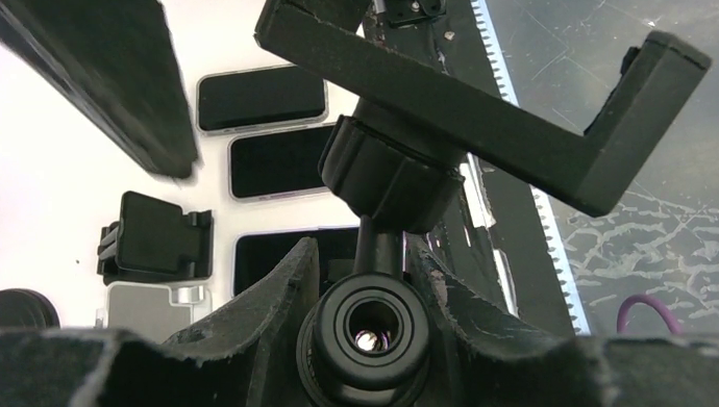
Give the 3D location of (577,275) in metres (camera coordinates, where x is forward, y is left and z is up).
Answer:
(0.423, -0.207, -0.068)

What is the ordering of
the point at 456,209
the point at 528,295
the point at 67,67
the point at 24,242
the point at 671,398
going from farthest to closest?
the point at 24,242 → the point at 456,209 → the point at 528,295 → the point at 67,67 → the point at 671,398

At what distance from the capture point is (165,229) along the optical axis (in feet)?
1.396

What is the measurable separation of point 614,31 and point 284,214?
0.418 m

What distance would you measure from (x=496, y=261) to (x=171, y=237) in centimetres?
31.3

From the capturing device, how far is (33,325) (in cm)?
45.3

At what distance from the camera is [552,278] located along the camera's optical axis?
42.5 centimetres

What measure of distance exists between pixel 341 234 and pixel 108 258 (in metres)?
0.227

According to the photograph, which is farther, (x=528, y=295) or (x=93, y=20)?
(x=528, y=295)

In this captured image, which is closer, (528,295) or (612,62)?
(528,295)

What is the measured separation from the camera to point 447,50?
507 mm

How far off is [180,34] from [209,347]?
576 mm

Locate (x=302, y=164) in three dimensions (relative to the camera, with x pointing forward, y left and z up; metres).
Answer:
(0.481, 0.060, 0.041)

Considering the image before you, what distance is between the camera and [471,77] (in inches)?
19.41

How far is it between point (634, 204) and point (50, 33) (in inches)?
18.87

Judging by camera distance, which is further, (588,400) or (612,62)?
(612,62)

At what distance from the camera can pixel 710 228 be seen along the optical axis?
0.421 meters

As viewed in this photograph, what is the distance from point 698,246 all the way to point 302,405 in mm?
451

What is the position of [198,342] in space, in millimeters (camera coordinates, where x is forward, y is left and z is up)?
(69, 24, -21)

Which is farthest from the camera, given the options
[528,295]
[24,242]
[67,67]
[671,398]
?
[24,242]

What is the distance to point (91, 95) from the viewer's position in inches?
3.89

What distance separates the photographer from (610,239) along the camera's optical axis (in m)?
0.428

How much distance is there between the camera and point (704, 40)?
1.564ft
